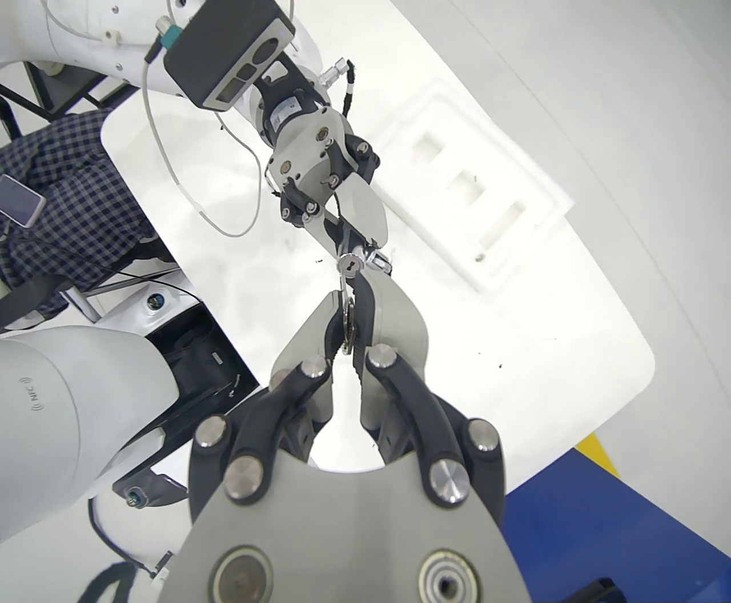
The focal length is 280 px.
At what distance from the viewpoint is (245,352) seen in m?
0.480

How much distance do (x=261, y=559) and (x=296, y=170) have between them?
0.228 m

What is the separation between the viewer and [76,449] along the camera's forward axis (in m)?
0.276

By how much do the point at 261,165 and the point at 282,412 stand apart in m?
0.500

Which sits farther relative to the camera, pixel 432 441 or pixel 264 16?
pixel 264 16

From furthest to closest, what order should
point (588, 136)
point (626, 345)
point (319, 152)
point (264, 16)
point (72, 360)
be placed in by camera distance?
point (588, 136), point (626, 345), point (72, 360), point (319, 152), point (264, 16)

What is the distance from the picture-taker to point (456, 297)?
473mm

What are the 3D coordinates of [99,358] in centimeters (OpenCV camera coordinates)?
(-34.0, 8.8, 34.5)

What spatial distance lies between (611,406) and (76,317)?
1749 mm

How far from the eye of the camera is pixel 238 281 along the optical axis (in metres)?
0.479

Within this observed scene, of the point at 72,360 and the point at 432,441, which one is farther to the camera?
the point at 72,360

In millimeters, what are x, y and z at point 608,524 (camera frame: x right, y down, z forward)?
(388, 357, 367)

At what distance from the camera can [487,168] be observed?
0.440m

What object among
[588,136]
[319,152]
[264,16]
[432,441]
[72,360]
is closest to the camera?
[432,441]

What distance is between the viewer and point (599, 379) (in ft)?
1.517

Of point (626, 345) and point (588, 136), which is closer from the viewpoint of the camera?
point (626, 345)

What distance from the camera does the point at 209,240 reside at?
48.0 cm

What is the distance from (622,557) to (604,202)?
123.4 centimetres

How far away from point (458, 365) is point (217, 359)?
28.03 inches

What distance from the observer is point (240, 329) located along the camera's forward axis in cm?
48.1

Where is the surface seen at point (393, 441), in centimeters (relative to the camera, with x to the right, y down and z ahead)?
(1.1, 4.5, 8.0)

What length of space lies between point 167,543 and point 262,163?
5.110 ft

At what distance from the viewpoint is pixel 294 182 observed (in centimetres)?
21.8
